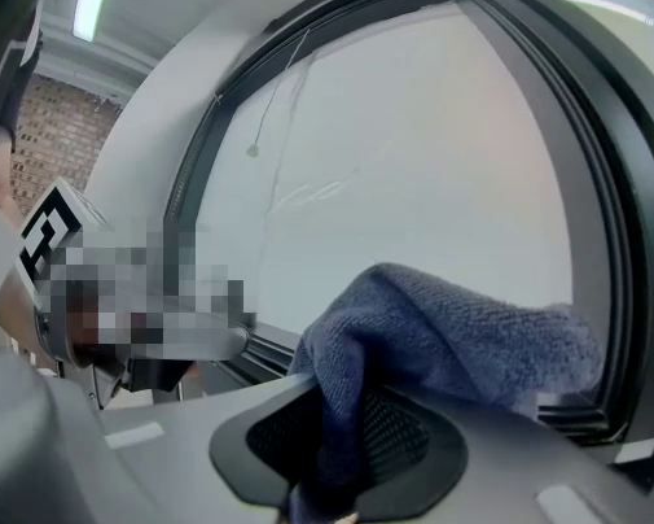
1. Does the spot at pixel (478, 138) lie farther from the camera than the spot at pixel (310, 183)? Answer in JSON.
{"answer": false}
2. Estimate the distance between the camera and the spot at pixel (395, 279). Report lengths in millimeters. Answer in JSON.
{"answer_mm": 88}
3. What depth would a depth sensor at the camera report for the spot at pixel (443, 139) in millimeters? Answer in JSON.
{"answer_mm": 183}
4. Estimate the camera's range to the spot at pixel (475, 283). Report lengths in millimeters. Answer in JSON.
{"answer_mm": 142}
5. Camera-to-spot at pixel (251, 174) range in millimeters? Answer in JSON.
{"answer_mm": 408}
